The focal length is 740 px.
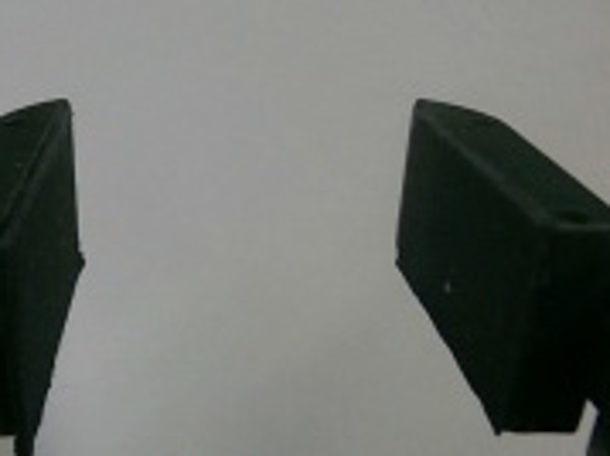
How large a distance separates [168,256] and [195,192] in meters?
0.03

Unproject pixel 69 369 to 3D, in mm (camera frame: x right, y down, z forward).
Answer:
(-76, 46, 233)

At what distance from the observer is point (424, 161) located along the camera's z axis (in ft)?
0.35

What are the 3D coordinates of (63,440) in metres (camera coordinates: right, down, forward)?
(-0.073, 0.064, 0.216)

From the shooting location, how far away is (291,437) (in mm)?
220

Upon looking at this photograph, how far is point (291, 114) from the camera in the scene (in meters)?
0.32

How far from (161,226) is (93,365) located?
6.2cm

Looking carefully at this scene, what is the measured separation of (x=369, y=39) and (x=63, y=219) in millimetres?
275

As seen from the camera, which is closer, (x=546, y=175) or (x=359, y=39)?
(x=546, y=175)

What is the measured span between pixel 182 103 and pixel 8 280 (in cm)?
25.4

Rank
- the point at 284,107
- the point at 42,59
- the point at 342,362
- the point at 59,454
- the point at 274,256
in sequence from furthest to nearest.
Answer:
the point at 42,59
the point at 284,107
the point at 274,256
the point at 342,362
the point at 59,454

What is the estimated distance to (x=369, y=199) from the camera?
282 millimetres

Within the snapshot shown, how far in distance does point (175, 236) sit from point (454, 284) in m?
0.18

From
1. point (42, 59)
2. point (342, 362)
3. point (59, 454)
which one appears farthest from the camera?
point (42, 59)

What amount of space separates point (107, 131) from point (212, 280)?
0.10 m

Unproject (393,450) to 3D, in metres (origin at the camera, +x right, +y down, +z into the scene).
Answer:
(0.024, 0.063, 0.219)

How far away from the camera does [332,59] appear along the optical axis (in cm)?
34.0

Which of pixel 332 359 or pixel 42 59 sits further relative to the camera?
pixel 42 59

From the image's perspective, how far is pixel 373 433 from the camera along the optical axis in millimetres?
222

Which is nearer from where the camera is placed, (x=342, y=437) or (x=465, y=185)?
(x=465, y=185)

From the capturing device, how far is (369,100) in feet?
1.05

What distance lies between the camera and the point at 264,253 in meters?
0.27

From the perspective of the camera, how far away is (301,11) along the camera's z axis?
0.37 meters
